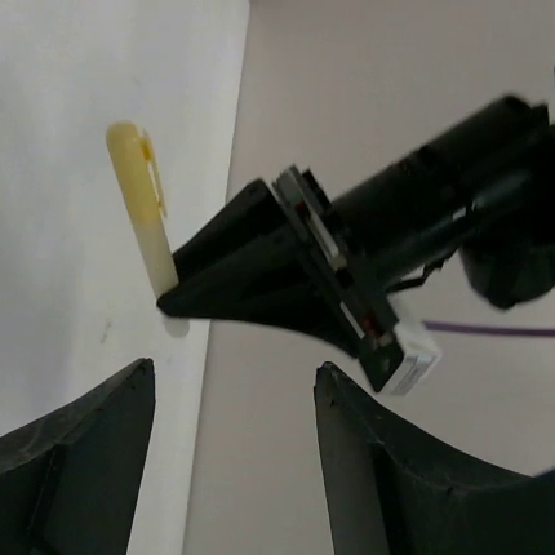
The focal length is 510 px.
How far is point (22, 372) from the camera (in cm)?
36.4
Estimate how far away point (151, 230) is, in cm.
23.1
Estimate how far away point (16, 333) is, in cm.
35.2
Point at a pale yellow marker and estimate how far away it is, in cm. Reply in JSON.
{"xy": [128, 142], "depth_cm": 20.6}
